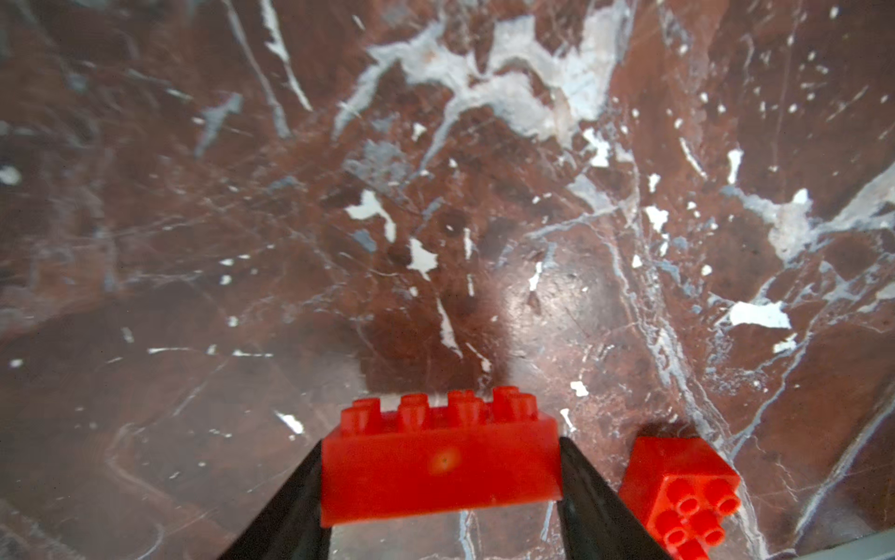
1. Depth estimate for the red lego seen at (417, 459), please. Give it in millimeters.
84 millimeters
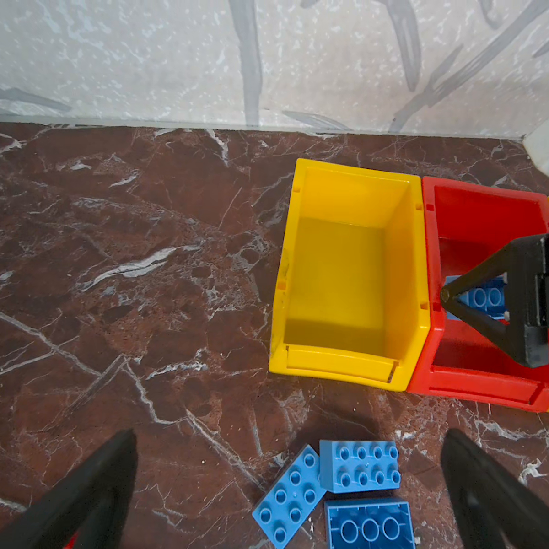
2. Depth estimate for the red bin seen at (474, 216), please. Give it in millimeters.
319 millimeters
